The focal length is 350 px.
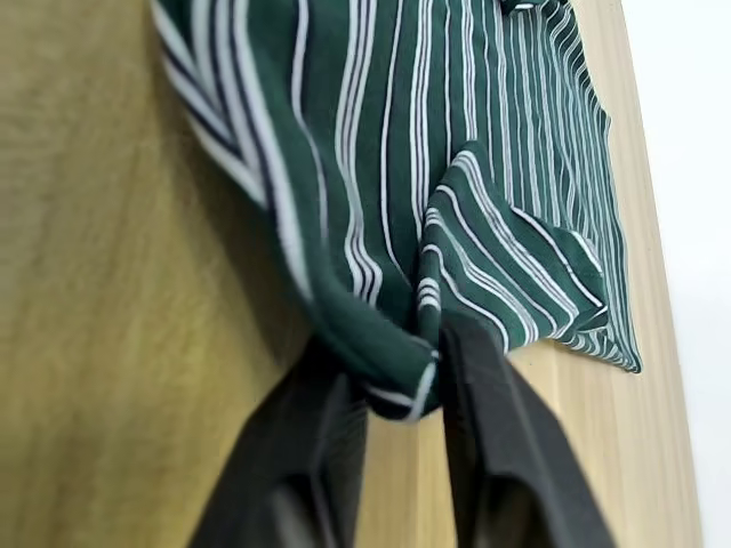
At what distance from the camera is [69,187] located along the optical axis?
6.4 centimetres

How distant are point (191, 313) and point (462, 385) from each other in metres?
0.06

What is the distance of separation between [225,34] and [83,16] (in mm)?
27

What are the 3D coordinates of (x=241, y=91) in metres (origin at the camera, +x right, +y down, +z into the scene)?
(-0.029, -0.045, 0.077)

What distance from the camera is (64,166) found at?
0.209 ft

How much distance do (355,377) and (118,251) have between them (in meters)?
0.05

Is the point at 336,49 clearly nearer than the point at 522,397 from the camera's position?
No

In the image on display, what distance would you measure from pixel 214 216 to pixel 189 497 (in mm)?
61

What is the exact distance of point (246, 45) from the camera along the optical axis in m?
0.08

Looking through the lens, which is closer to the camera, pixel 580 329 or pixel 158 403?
pixel 158 403

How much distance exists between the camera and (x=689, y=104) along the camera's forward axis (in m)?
0.56

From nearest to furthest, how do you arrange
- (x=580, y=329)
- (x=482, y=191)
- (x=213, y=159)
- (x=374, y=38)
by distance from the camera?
(x=213, y=159) < (x=374, y=38) < (x=482, y=191) < (x=580, y=329)

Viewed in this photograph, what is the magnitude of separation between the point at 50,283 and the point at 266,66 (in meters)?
0.07

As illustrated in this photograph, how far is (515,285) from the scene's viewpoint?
0.535 ft

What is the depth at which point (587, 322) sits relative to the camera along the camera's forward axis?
228 mm

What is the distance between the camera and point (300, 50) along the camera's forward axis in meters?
0.09

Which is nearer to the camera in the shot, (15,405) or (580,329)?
(15,405)

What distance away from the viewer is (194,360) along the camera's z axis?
0.248ft

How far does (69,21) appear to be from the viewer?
6.6cm

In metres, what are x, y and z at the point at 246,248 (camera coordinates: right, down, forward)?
(-0.032, -0.011, 0.086)

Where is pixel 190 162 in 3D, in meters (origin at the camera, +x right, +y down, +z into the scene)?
(-0.042, -0.030, 0.079)

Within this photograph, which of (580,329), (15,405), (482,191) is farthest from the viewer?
(580,329)

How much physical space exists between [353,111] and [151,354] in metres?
0.09
